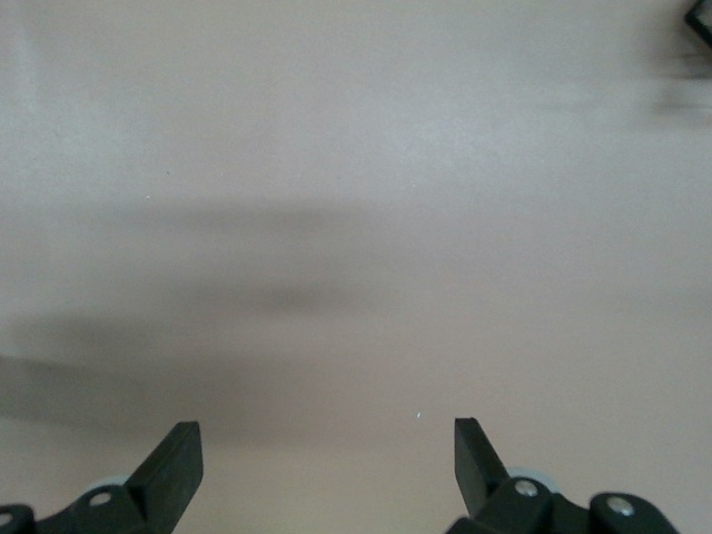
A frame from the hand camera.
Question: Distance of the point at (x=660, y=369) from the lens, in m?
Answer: 0.549

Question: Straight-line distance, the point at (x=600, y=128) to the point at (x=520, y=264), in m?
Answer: 0.175

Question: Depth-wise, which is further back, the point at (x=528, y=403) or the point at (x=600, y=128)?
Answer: point at (x=528, y=403)

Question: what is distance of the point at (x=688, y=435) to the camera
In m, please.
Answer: 0.570

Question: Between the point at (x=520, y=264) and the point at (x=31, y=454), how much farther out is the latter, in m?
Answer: 0.081

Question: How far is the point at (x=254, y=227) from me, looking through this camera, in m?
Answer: 0.518

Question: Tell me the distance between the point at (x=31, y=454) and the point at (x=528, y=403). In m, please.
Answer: 0.691

